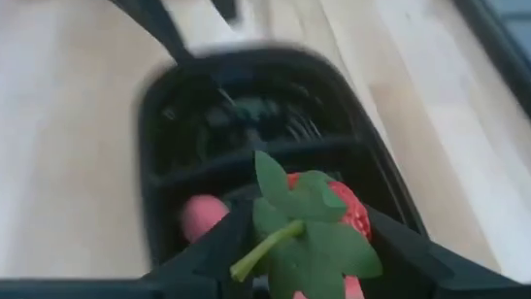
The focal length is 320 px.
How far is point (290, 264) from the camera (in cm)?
8.0
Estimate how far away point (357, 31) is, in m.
0.342
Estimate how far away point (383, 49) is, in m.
0.332
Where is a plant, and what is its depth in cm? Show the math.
Location: (312, 250)
Endpoints: (254, 227), (375, 254)
Span in pixels = √((375 − 254)² + (254 − 227)²) = 124 px
Physical span ≈ 3.3 cm
Depth = focal length × physical span ÷ span in pixels = 320 × 3.3 ÷ 124 = 8.5 cm
